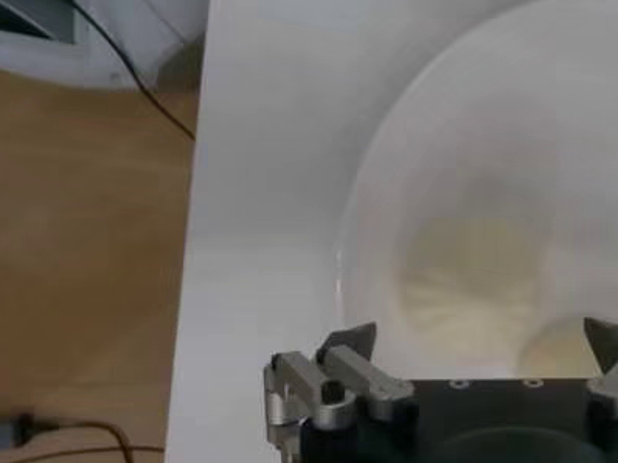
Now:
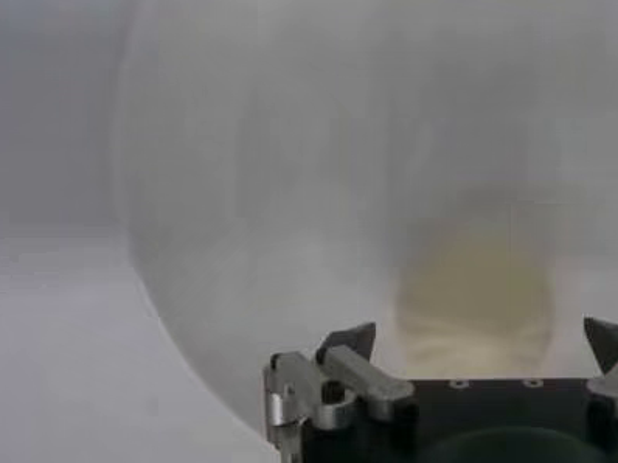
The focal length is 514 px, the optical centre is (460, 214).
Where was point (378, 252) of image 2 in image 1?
[509, 324]
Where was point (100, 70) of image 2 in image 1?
[330, 158]
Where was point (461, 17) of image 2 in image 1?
[605, 151]
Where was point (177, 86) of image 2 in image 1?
[390, 181]
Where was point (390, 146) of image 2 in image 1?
[533, 243]
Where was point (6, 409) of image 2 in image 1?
[214, 402]
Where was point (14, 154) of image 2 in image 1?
[259, 212]
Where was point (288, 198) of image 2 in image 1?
[449, 273]
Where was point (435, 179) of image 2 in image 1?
[562, 273]
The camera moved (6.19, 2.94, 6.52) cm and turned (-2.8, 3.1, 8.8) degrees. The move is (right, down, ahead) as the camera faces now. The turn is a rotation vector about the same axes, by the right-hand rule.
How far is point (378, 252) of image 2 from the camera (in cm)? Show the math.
Match in image 1: (509, 324)
Lens distortion: small
Corrected for the turn = (509, 324) rotated by (2.8, -3.1, -8.8) degrees = (495, 291)
Parallax in x = 495 − 378 = 117 px
Pixels from centre = 495 − 460 = 35 px
Depth = (focal length × move right − pixels from centre × move ahead) ÷ parallax = (514 × 6.19 − 35 × 6.52) ÷ 117 = (3181.66 − 228.2) ÷ 117 = 2953.46 ÷ 117 = 25.2 cm
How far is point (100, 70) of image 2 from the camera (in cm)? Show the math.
Match in image 1: (330, 158)
Lens distortion: small
Corrected for the turn = (330, 158) rotated by (2.8, -3.1, -8.8) degrees = (290, 155)
Parallax in x = 290 − 100 = 190 px
Pixels from centre = 290 − 460 = -170 px
Depth = (focal length × move right − pixels from centre × move ahead) ÷ parallax = (514 × 6.19 − (-170) × 6.52) ÷ 190 = (3181.66 − (-1108.4)) ÷ 190 = 4290.06 ÷ 190 = 22.6 cm
